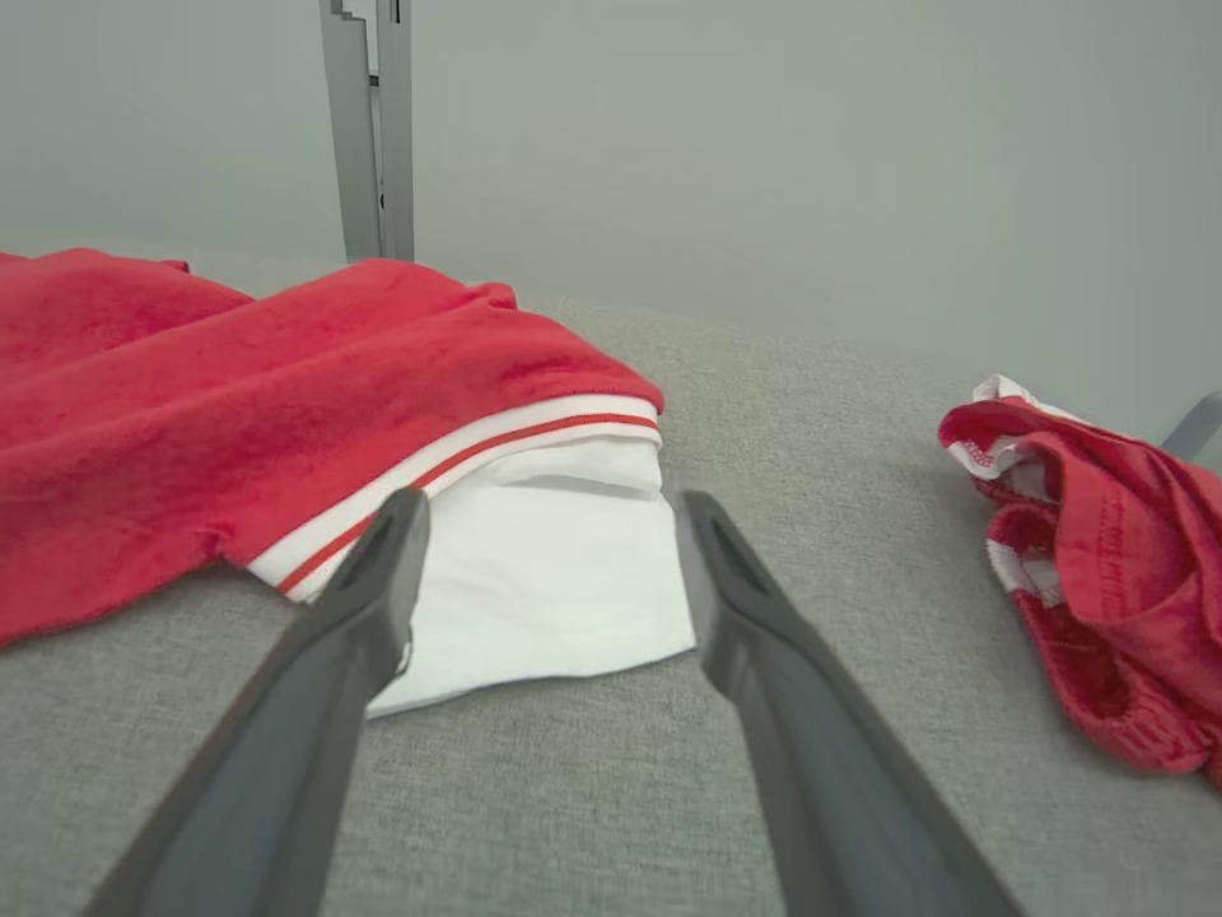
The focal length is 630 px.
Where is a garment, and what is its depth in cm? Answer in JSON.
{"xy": [1183, 613], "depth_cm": 16.4}
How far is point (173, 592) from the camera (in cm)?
18.6
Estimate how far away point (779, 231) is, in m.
0.626
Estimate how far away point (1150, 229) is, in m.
0.594
